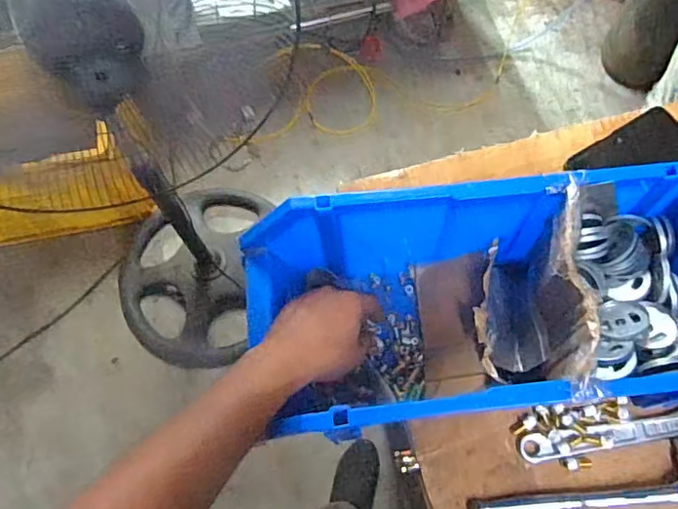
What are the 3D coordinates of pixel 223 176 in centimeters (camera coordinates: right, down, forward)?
(-33.0, -22.6, 163.2)

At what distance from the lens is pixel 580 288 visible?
44.6 centimetres

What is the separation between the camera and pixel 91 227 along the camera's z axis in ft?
5.139

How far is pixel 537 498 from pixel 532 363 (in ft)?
0.448

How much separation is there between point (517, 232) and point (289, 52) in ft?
4.168

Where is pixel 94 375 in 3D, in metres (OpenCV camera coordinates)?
(-0.612, 0.305, 1.450)

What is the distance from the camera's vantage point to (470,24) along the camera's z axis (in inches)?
69.96

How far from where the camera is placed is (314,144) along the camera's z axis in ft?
5.465

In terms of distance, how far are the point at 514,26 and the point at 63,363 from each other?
1.639 metres

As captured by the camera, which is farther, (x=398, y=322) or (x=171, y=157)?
(x=171, y=157)

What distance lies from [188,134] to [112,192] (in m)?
0.268

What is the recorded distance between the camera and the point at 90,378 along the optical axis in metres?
1.447

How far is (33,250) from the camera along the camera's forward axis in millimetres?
1566

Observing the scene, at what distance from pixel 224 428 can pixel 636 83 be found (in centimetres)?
170.0

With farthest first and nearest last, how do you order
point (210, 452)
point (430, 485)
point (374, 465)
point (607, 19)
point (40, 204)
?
point (607, 19) → point (40, 204) → point (374, 465) → point (430, 485) → point (210, 452)

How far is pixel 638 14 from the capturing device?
4.827ft

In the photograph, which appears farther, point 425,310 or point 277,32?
point 277,32

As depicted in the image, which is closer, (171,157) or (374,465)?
(374,465)

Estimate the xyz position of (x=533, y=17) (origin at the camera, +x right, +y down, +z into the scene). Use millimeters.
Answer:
(629, -767, 1751)

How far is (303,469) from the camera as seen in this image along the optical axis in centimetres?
132.9

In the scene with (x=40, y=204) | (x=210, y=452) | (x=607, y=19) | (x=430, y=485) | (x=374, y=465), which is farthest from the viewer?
(x=607, y=19)

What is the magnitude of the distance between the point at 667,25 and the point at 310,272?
4.531 feet

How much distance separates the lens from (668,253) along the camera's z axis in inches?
20.71
